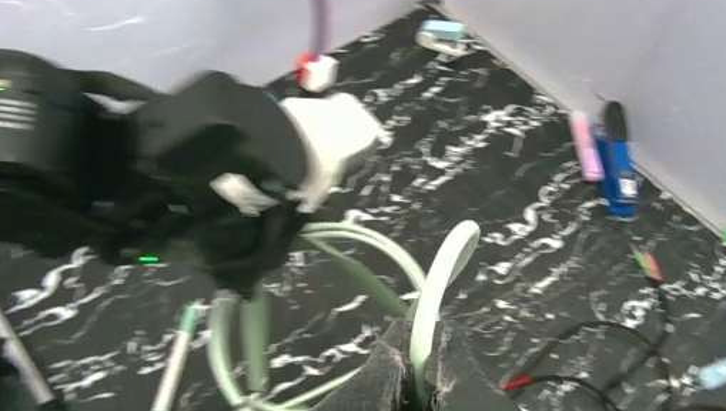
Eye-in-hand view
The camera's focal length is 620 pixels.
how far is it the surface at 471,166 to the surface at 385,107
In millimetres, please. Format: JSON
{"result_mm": 152}

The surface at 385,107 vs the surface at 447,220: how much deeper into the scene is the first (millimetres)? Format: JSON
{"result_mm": 116}

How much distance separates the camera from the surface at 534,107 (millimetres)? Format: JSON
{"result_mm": 872}

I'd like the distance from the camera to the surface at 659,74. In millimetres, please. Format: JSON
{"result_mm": 735}

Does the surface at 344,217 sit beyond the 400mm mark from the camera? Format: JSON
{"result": true}

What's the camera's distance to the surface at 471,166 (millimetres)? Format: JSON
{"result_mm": 810}

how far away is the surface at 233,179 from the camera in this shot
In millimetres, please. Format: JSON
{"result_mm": 321}

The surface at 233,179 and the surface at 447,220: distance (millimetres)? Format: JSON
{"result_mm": 471}

